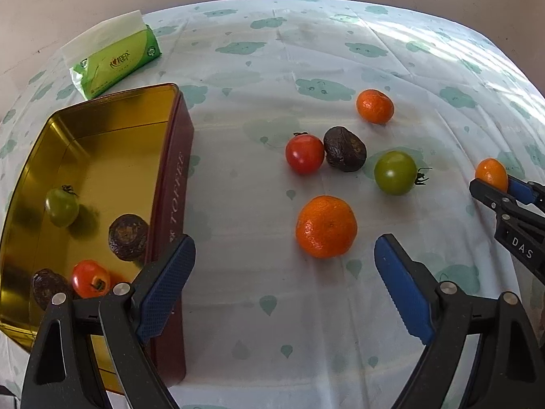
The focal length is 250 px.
> Reading the image from left to right, which do you come to first, the red tomato at 305,150 or the green tissue pack?
A: the green tissue pack
B: the red tomato
A
> A cursor meant for the red tomato at 305,150 was placed on the green tissue pack by mistake. Which direction, as seen in this photo, corrects it: right or left?
A: left
B: right
B
